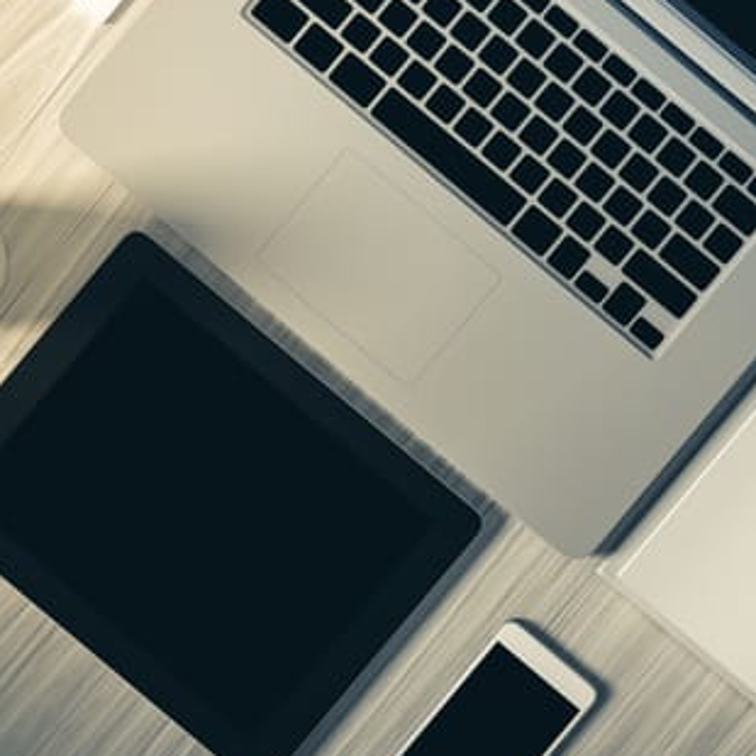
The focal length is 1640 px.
Could you tell me the width of the black tablet screen near <198, 510>? (Unit: meters) Digits only. Answer: 0.200
Depth reading at the black tablet screen near <198, 510>? (Unit: meters) Digits only. Answer: 0.863
The spacebar key near <449, 157>, length end to end? (Unit: meters) Digits only. Answer: 0.090
